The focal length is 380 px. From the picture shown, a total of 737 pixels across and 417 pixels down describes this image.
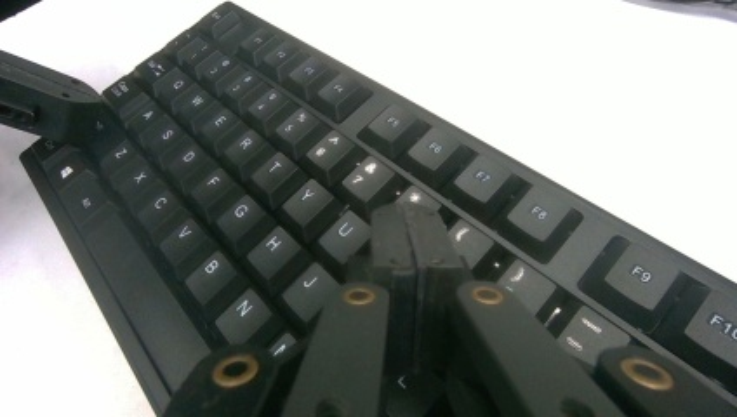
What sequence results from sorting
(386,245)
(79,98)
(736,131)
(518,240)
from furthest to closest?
(79,98) → (736,131) → (518,240) → (386,245)

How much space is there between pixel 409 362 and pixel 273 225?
0.067 metres

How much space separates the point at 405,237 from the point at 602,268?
55 millimetres

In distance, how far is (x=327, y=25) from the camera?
0.207 m

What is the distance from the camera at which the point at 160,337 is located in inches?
4.46

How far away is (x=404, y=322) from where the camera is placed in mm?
76

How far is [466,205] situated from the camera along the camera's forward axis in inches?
4.52

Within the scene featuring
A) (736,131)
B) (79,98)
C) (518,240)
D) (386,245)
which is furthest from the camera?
(79,98)

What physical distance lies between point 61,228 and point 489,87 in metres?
0.184

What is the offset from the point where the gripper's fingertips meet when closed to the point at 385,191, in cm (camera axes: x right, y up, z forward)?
(-0.3, 1.2, 0.9)

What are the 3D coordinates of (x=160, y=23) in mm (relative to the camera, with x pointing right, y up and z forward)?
(-131, 117, 237)

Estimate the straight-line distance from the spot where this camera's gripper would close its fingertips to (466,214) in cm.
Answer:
2.1

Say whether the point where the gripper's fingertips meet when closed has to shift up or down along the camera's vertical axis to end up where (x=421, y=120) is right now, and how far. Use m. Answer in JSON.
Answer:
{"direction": "up", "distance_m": 0.037}

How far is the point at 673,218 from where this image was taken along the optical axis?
0.122 metres

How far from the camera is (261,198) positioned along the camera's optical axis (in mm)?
133

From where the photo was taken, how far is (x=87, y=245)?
0.449 ft

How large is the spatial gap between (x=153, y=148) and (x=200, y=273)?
0.213ft

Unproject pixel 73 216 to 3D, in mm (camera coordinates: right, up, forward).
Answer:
(-114, -3, 145)

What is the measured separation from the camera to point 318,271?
111 mm

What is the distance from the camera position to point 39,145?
0.557ft

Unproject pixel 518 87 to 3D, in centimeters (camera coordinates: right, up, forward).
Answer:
(6.4, 5.2, 16.1)

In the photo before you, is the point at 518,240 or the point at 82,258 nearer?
the point at 518,240

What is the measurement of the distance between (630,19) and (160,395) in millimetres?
234

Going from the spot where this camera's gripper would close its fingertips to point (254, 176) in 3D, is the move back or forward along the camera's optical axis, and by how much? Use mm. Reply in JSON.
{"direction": "forward", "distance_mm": 21}

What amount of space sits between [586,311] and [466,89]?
107mm

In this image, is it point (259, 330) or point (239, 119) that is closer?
point (259, 330)
